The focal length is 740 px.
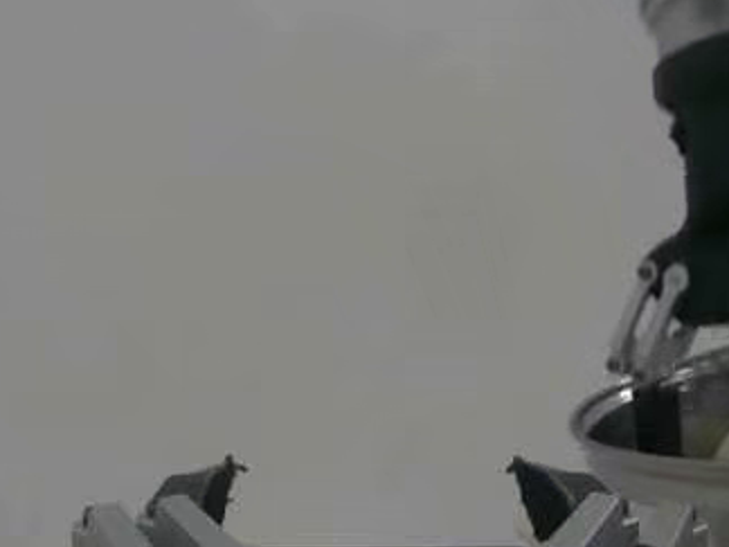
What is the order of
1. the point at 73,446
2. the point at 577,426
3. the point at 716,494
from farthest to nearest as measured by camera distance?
the point at 73,446 → the point at 577,426 → the point at 716,494

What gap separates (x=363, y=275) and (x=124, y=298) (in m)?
0.204

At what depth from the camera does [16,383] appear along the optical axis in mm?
608

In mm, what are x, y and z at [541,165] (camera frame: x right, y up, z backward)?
(156, 95, -667)

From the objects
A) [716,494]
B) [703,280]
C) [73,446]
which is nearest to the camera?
[716,494]

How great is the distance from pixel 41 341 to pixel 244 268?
181mm

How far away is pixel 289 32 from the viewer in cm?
63.7

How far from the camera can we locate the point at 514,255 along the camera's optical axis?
663mm

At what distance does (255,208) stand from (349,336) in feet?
0.450

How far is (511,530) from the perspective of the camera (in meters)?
0.664

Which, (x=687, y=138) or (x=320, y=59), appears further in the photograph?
(x=320, y=59)

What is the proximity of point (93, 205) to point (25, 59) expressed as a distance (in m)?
0.131

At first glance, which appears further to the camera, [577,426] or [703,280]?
[577,426]

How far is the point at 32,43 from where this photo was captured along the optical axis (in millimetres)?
608

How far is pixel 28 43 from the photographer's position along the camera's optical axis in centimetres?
60.7

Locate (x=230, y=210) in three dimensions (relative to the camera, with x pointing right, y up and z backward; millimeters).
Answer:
(-115, 53, -631)

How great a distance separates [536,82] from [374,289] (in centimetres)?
23.2

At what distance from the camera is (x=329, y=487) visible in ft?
2.105

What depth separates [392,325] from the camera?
2.130ft

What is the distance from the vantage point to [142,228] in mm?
621

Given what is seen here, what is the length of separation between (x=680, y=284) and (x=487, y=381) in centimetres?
37.0

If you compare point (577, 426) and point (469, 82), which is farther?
point (469, 82)

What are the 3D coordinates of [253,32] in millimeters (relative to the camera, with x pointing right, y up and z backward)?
(-95, 203, -632)
